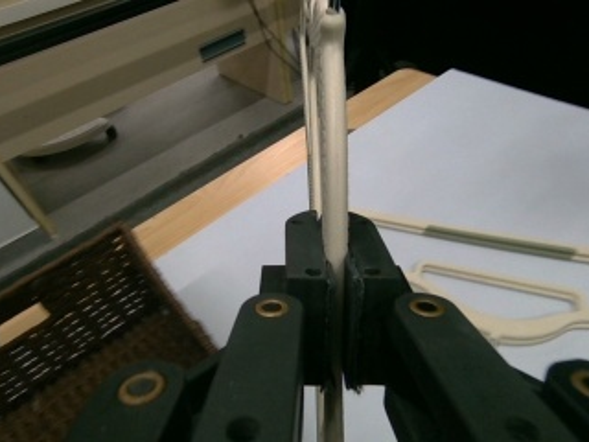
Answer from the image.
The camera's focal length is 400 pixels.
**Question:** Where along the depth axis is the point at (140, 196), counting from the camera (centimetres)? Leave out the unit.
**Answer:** 154.3

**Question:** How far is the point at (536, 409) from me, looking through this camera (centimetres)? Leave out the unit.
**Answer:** 5.1

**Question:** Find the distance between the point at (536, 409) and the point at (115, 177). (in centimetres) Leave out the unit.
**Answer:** 179.4

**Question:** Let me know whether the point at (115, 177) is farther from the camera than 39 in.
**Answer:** Yes.

